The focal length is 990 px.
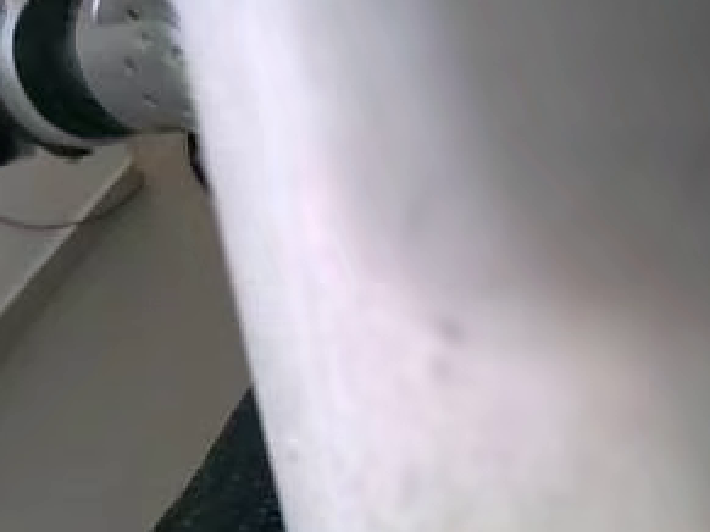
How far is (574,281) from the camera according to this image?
0.049 meters

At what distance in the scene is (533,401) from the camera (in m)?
0.053

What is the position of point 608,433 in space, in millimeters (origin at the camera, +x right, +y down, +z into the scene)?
(14, 9, 52)

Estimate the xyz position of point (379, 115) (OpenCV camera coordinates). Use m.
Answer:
(0.001, -0.007, 0.048)

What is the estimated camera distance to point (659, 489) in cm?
5.3

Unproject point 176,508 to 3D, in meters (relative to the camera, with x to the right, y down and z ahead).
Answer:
(-0.012, 0.017, 0.073)

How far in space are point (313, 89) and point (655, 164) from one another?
17 millimetres

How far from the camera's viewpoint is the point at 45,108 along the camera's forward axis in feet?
1.259

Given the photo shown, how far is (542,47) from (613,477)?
24 mm

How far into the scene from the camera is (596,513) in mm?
55

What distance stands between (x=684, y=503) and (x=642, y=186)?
1.9cm

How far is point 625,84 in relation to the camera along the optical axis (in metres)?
0.043

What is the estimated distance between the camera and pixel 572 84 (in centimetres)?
4.4

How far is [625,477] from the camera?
0.053 meters

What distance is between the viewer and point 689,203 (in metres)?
0.045
